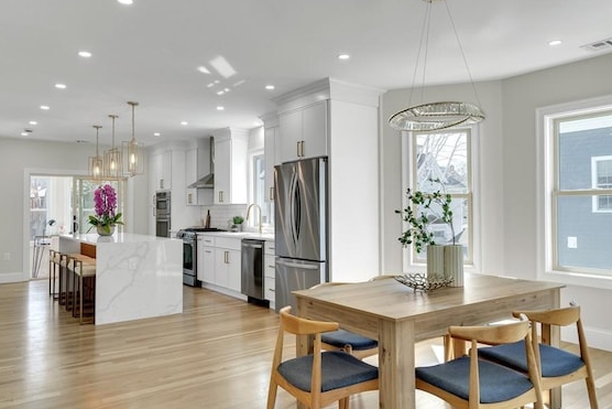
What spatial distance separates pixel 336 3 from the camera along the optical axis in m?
2.97

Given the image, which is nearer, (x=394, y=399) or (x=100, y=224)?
(x=394, y=399)

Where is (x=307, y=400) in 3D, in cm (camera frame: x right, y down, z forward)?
(1, 91, 211)

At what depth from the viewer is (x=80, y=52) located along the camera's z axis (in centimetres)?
393

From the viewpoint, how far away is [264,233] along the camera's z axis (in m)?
7.02

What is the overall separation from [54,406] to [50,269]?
4761 millimetres

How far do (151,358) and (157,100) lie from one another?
315cm

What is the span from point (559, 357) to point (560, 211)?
2375 millimetres

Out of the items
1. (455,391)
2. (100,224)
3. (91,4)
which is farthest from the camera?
(100,224)

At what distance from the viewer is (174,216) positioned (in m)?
8.74

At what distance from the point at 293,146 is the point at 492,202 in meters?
2.35

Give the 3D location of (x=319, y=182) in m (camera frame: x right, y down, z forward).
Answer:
(0.15, -0.24, 4.87)

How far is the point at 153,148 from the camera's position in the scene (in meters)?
9.66

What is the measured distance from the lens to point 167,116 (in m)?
6.54

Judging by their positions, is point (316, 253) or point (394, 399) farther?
point (316, 253)

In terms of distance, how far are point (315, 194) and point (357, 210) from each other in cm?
53

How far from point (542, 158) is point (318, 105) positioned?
239cm

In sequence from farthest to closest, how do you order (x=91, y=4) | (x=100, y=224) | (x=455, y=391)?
1. (x=100, y=224)
2. (x=91, y=4)
3. (x=455, y=391)

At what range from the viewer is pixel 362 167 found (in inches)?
201

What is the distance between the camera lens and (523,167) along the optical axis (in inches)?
179

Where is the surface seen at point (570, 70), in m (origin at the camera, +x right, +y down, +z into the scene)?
(2.56, -1.30, 4.21)

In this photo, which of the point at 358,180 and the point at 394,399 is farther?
the point at 358,180

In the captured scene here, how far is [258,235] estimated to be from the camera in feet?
21.5
